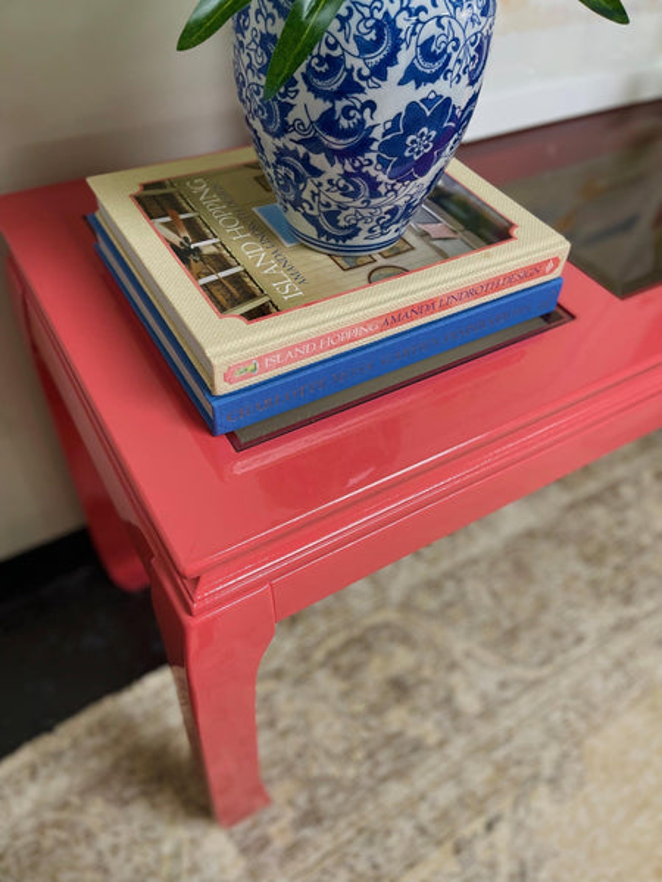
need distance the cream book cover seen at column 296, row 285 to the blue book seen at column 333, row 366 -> 6.9 cm
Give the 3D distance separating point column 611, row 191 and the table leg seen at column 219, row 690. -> 62.4 cm
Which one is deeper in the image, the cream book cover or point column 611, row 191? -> point column 611, row 191
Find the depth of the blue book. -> 81.3 cm
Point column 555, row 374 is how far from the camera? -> 86.2 cm
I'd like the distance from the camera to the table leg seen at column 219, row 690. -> 84.6 cm
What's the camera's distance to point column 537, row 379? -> 85.8 cm
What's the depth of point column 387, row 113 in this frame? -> 74.3 cm
